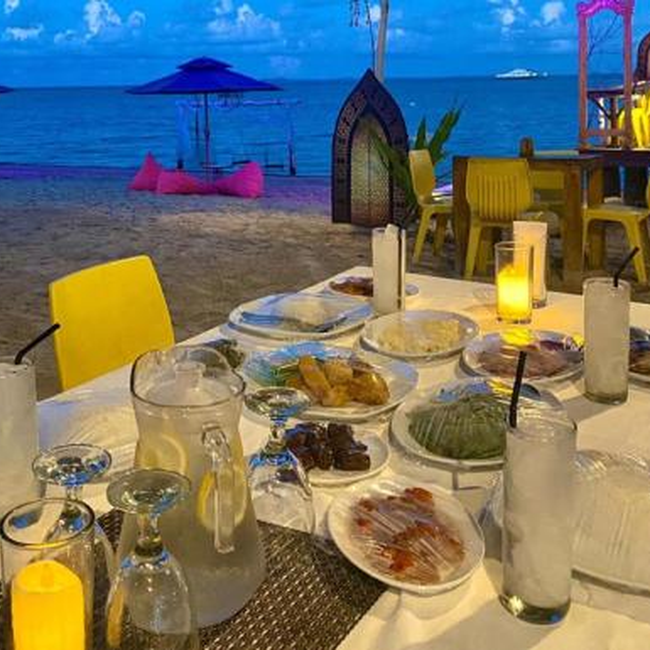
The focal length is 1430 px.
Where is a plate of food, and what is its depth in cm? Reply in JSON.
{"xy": [335, 379], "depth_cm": 170.4}
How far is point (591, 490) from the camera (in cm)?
135.1
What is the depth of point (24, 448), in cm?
136.5
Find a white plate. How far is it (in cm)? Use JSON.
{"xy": [355, 411], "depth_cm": 163.4}
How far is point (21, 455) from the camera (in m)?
1.363
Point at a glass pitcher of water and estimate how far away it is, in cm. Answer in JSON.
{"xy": [211, 468], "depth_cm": 112.9}
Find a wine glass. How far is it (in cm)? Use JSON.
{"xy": [149, 569], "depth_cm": 107.8}
